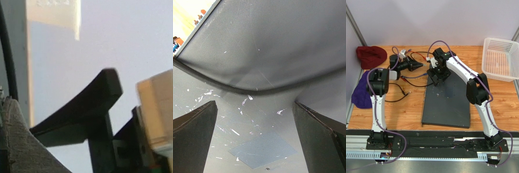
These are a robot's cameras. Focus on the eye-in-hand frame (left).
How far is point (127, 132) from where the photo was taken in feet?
1.01

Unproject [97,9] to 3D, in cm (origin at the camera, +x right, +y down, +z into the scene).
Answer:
(2.1, -16.5, 82.9)

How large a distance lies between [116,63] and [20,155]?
2.533 ft

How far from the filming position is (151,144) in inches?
8.43

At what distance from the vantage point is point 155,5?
0.82 m

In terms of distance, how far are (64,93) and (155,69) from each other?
202 millimetres

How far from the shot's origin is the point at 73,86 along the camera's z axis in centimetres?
87.6

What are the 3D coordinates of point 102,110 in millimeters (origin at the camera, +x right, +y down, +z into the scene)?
(10, 17, 296)

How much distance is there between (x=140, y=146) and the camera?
0.916 feet

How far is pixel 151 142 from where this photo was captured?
0.21m

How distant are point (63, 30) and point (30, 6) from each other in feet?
0.92

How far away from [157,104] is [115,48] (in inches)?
25.11

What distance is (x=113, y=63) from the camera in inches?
33.67

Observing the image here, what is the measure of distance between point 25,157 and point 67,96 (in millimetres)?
797

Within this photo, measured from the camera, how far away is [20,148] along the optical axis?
0.09 metres

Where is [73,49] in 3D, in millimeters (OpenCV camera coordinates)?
(-32, -81, 854)

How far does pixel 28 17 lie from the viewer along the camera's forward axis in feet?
1.88
